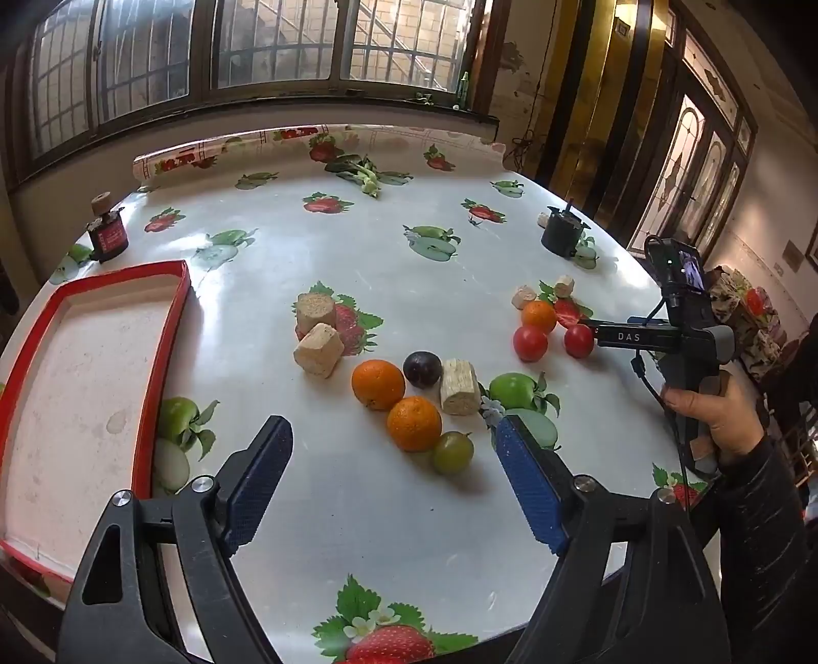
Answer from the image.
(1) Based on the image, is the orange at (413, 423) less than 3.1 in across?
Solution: yes
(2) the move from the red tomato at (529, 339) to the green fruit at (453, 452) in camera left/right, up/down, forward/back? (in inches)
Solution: 3.2 in to the left / 2.7 in down / 2.8 in back
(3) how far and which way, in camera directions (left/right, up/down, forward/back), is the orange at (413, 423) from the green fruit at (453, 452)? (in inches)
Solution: 1.0 in to the left / 0.7 in up / 0.3 in forward
